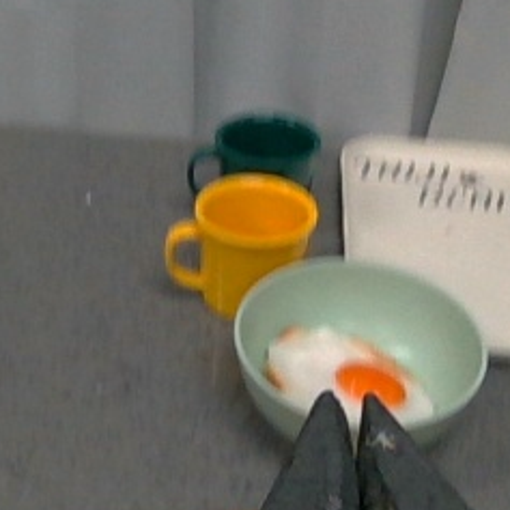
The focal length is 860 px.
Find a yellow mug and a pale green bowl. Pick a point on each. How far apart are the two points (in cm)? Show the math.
Yellow mug: pixel (237, 246), depth ≈ 51.9 cm
Pale green bowl: pixel (390, 306), depth ≈ 51.2 cm
Difference in the image plane ≈ 9.8 cm
Depth difference = 51.9 - 51.2 = 0.7 cm
Distance = √(difference in the image plane² + depth difference²) = √(9.8² + 0.7²) = 9.8 cm
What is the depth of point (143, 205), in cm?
67.0
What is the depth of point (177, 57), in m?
0.720
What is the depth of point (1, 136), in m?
0.756
